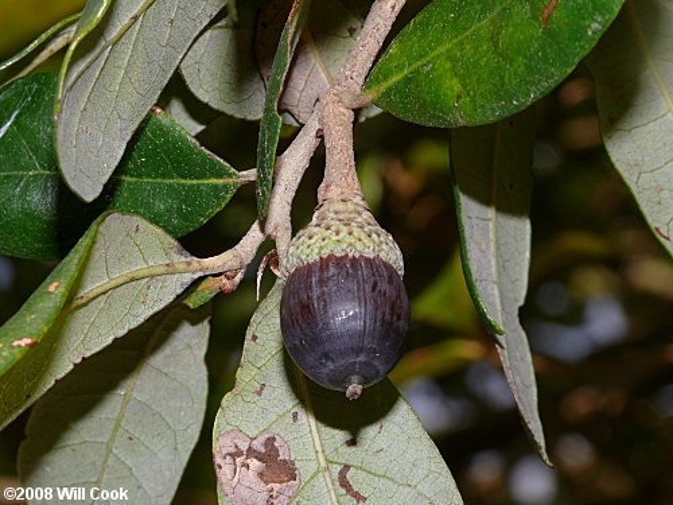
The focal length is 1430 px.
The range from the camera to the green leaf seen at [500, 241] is 6 inches.
